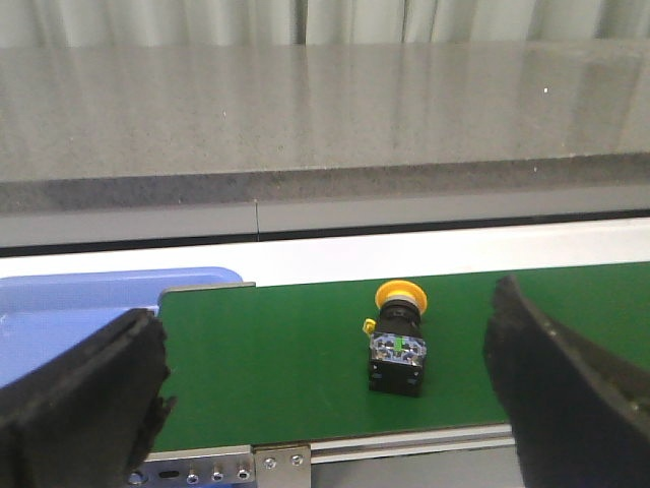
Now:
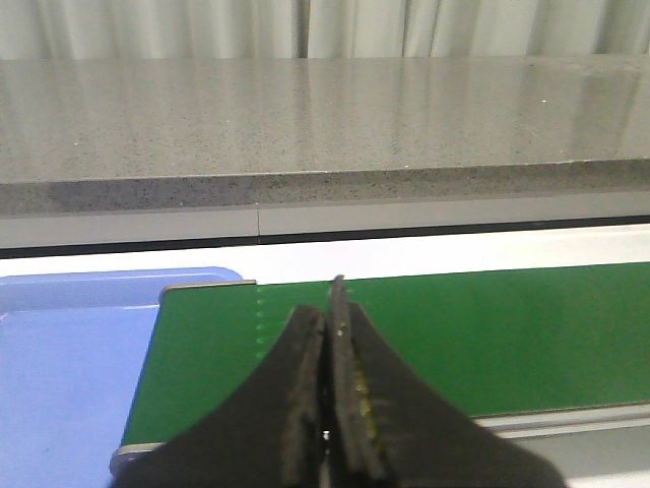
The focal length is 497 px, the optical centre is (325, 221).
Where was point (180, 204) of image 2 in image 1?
[178, 202]
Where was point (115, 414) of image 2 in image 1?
hidden
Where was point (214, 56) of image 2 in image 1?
[211, 43]
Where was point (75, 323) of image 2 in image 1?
[75, 324]
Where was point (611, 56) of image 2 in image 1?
[614, 40]
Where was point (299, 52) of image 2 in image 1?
[297, 38]
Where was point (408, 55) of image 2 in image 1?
[408, 40]
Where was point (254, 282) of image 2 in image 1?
[253, 284]
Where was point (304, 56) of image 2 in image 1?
[302, 42]
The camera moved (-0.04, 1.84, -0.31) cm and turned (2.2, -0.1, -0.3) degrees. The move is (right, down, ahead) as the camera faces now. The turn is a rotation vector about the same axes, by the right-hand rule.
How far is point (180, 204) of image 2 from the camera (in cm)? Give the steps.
In image 1: (178, 202)
Lens distortion: small
With the camera's turn undone = (178, 202) rotated by (-2.2, 0.1, 0.3) degrees = (179, 220)
Disparity in y = 220 - 204 = 16 px
Pixels from centre = 220 - 221 = -1 px
Depth = (focal length × move down - pixels from centre × move ahead) / disparity = (497 × 1.84 - (-1) × (-0.31)) / 16 = (914.48 - 0.31) / 16 = 914.17 / 16 = 57.1 cm
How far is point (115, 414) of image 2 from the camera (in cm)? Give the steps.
In image 1: hidden, so can't triangulate
Depth ≈ 38.5 cm
